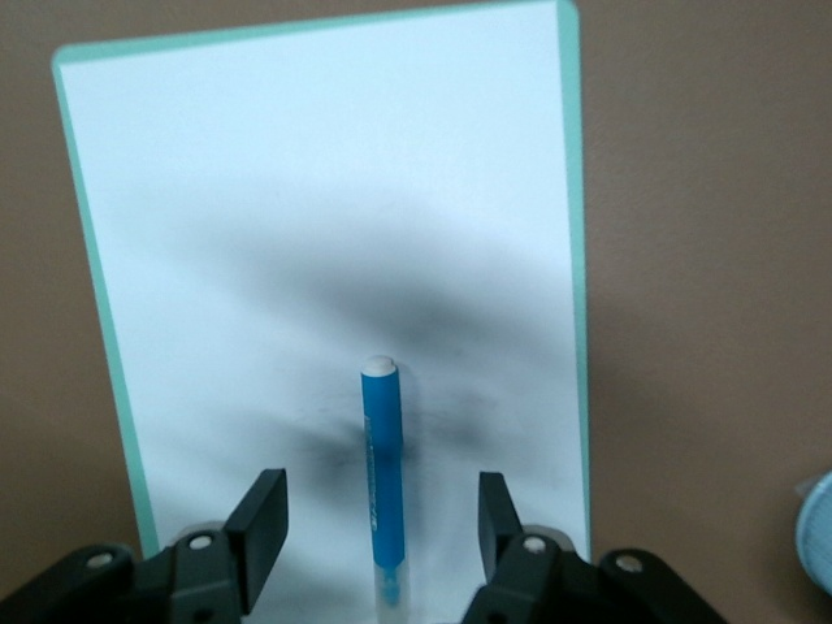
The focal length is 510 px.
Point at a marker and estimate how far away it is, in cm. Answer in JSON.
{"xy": [380, 455], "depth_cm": 21.9}
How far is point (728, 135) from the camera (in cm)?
20.7
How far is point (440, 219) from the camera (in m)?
0.22
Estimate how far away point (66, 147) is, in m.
0.22
